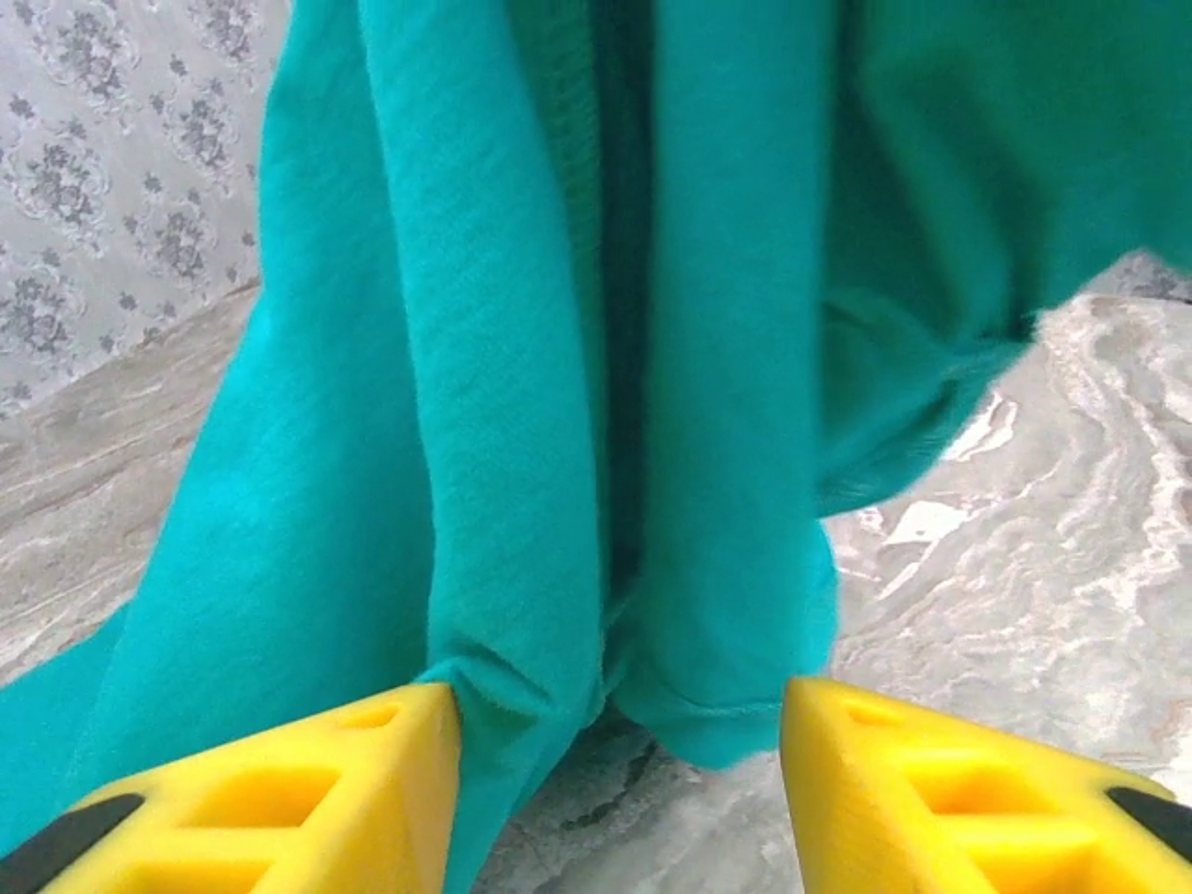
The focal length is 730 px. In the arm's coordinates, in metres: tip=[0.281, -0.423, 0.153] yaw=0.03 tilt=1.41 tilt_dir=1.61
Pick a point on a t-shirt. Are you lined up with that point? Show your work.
T-shirt: pixel (710, 334)
Going straight down, the gripper lands at: (615, 723)
Error right in the image ≈ 0.015 m
Error up in the image ≈ 0.020 m
Image right, in the arm's axes = (cos(yaw), sin(yaw)) = (cos(0.03), sin(0.03)) = (1.000, 0.030)
Image up, in the arm's axes = (-sin(yaw), cos(yaw)) = (-0.030, 1.000)
Move = error right × image right + error up × image up = 0.015 × (1.000, 0.030) + 0.020 × (-0.030, 1.000) = (0.014, 0.020) m
New position = tip + move = (0.281, -0.423) + (0.014, 0.020) = (0.295, -0.403) m
Length of the move = √(0.014² + 0.020²) = 0.024 m
Lined up (within 0.02 m)? 0.024 ≥ 0.02, so no
